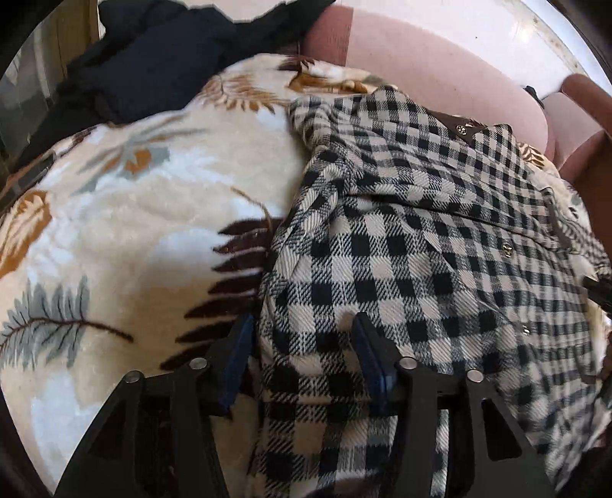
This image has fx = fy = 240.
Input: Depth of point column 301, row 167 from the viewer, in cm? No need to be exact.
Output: 20 cm
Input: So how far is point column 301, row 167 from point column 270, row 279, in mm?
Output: 116 mm
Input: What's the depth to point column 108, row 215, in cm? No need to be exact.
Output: 13 cm
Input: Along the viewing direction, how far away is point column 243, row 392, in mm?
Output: 98 mm
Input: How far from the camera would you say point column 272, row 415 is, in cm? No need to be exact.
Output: 9 cm
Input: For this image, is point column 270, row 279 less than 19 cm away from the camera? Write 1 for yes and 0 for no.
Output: 1
